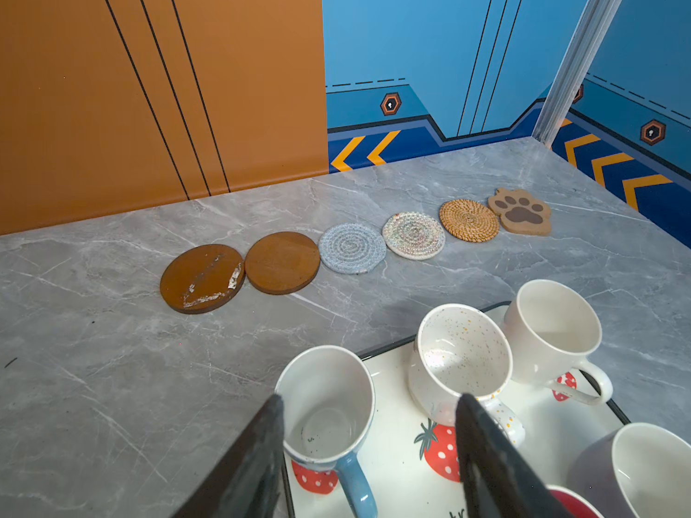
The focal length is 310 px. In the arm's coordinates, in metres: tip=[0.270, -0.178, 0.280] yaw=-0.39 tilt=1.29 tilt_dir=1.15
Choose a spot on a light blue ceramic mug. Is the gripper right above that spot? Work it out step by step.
Light blue ceramic mug: pixel (327, 405)
Where the gripper would land: below the image
Offset right in the image ≈ -0.022 m
Offset up in the image ≈ 0.096 m
Image right, in the arm's axes = (cos(yaw), sin(yaw)) = (cos(-0.39), sin(-0.39)) = (0.925, -0.380)
Image up, in the arm's axes = (-sin(yaw), cos(yaw)) = (0.380, 0.925)
Move = offset right · image right + offset up · image up = -0.022 · (0.925, -0.380) + 0.096 · (0.380, 0.925) = (0.016, 0.097) m
Target = tip + move = (0.270, -0.178) + (0.016, 0.097) = (0.286, -0.081) m
Length of the move = √(0.016² + 0.097²) = 0.098 m
Lined up (within 0.02 m)? 0.098 ≥ 0.02, so no
